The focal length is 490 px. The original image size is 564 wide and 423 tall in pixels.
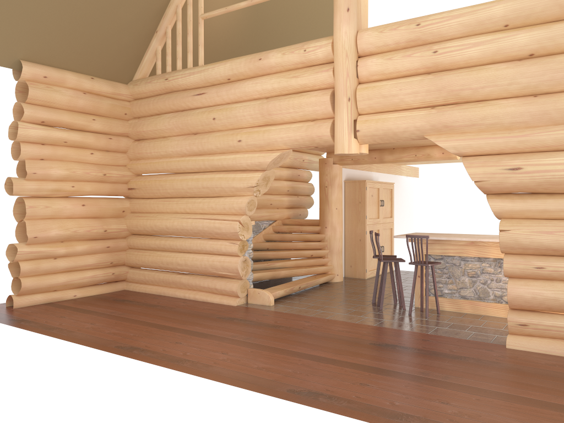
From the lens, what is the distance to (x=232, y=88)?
348 inches

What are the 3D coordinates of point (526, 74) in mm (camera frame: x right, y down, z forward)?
(3044, -1706, 6087)

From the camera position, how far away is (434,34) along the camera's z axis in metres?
6.81

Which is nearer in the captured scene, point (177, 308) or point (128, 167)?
point (177, 308)

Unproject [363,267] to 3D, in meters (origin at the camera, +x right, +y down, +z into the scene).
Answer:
(1.99, 1.38, 11.91)

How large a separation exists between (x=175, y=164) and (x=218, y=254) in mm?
2043

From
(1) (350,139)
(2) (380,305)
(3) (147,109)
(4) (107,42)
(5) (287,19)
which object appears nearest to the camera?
(1) (350,139)

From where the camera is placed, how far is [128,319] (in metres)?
7.73

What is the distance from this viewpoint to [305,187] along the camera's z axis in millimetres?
12891

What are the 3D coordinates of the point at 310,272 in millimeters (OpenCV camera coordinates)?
(642, 1364, 10849)

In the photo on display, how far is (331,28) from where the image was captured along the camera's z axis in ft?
45.3

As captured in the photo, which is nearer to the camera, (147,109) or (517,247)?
(517,247)

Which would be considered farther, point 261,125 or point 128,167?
point 128,167

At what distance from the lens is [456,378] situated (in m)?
5.09

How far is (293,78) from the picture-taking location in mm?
8101

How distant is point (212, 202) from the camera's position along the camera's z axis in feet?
30.3

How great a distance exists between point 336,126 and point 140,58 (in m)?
5.06

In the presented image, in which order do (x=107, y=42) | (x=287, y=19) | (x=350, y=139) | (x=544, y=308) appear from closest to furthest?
(x=544, y=308), (x=350, y=139), (x=107, y=42), (x=287, y=19)

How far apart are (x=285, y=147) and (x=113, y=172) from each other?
4.02 meters

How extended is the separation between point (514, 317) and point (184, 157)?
21.0ft

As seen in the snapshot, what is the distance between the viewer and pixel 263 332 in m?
6.95

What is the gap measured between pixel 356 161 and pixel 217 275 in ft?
13.8

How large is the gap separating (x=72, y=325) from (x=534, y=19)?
7.68 meters
